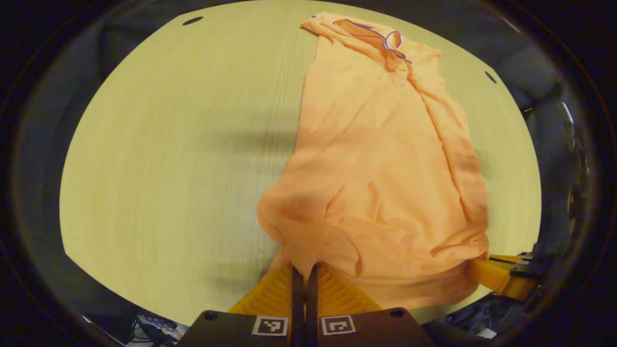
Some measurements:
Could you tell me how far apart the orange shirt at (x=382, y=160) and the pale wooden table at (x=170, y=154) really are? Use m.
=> about 0.225 meters
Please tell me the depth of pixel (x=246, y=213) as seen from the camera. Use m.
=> about 0.164 meters
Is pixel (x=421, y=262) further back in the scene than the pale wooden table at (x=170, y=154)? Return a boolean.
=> false
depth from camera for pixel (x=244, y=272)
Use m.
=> about 0.148 meters
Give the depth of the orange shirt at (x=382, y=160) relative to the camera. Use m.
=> about 0.179 meters
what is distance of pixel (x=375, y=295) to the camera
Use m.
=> about 0.140 meters
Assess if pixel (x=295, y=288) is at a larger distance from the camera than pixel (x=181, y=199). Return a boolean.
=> false
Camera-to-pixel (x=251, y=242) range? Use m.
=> about 0.157 meters
